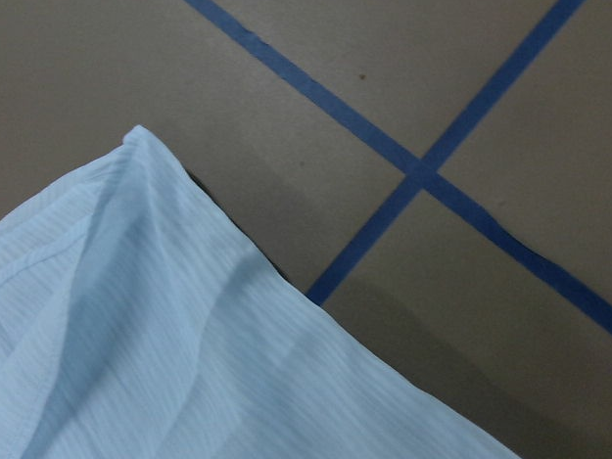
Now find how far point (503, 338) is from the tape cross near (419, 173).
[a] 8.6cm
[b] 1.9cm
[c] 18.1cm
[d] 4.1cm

a

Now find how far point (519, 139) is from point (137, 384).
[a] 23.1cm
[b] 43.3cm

a

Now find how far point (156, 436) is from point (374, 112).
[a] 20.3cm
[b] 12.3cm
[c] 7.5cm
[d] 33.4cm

a

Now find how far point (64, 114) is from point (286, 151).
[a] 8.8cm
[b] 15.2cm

b

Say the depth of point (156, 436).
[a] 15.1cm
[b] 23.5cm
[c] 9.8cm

b

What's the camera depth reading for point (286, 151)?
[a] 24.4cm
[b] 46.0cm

a

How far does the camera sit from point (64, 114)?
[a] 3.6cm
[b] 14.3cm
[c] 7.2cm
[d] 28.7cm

d

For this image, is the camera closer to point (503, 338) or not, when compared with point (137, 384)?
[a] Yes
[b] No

a

